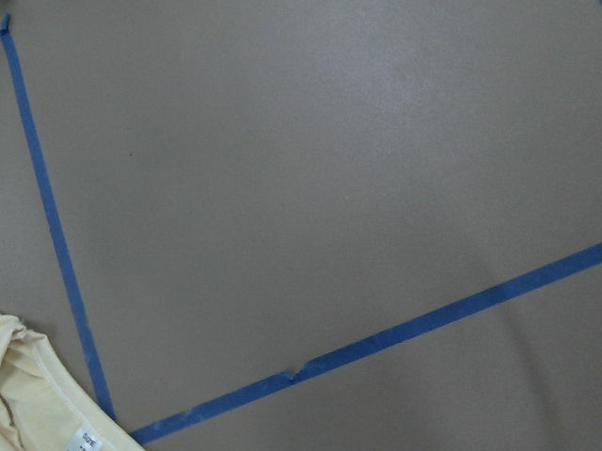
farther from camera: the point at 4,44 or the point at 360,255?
The point at 4,44

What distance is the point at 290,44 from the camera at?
307 mm

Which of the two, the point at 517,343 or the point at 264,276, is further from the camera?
The point at 264,276

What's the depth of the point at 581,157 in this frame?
252 mm

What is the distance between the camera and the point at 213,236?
296 mm

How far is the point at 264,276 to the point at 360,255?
64 mm

